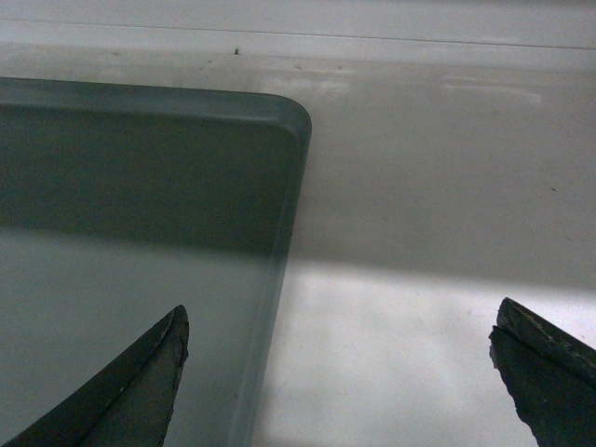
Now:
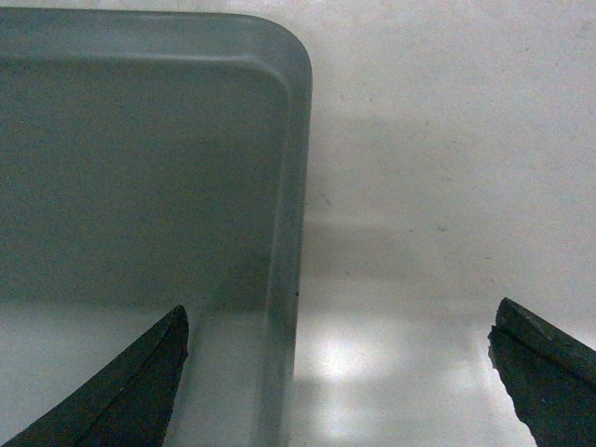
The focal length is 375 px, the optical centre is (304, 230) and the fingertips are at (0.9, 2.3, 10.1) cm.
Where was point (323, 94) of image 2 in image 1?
[319, 142]
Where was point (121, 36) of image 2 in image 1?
[198, 103]
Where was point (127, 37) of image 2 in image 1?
[202, 104]
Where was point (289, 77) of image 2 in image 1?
[298, 132]
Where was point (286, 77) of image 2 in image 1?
[296, 132]
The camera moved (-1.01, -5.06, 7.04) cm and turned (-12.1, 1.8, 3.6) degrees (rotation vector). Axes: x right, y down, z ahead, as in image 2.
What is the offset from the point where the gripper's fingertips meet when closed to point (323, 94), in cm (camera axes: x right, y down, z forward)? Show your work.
Same point in image 1: (319, 142)
Lens distortion: small
Without the rotation = (319, 142) rotated by (12.1, -1.8, -3.6) degrees = (299, 52)
Parallax in y = 52 - 94 = -42 px
Pixels from centre = 52 - 230 = -178 px
Depth = (focal length × move down - pixels from centre × move ahead) / parallax = (375 × (-5.06) - (-178) × 7.04) / (-42) = (-1897.5 - (-1253.12)) / (-42) = -644.38 / (-42) = 15.3 cm
Right of the camera = (x - centre x) × depth / focal length = (323 - 304) × 15.3 / 375 = 0.8 cm
Down from the camera = (y - centre y) × depth / focal length = (94 - 230) × 15.3 / 375 = -5.5 cm
Offset = (right, down, depth) - fingertips = (0.8, -5.5, 15.3) - (0.9, 2.3, 10.1) = (-0.1, -7.8, 5.2) cm
If I closed now, would that point be between the fingertips? no
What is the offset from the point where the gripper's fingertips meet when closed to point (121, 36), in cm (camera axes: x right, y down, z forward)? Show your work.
Same point in image 1: (198, 103)
Lens distortion: small
Without the rotation = (198, 103) rotated by (12.1, -1.8, -3.6) degrees = (162, 13)
Parallax in x = 162 - 121 = 41 px
Pixels from centre = 162 - 304 = -142 px
Depth = (focal length × move right - pixels from centre × move ahead) / parallax = (375 × (-1.01) - (-142) × 7.04) / 41 = (-378.75 - (-999.68)) / 41 = 620.93 / 41 = 15.1 cm
Right of the camera = (x - centre x) × depth / focal length = (121 - 304) × 15.1 / 375 = -7.4 cm
Down from the camera = (y - centre y) × depth / focal length = (36 - 230) × 15.1 / 375 = -7.8 cm
Offset = (right, down, depth) - fingertips = (-7.4, -7.8, 15.1) - (0.9, 2.3, 10.1) = (-8.3, -10.1, 5.0) cm
If I closed now, would that point be between the fingertips? no
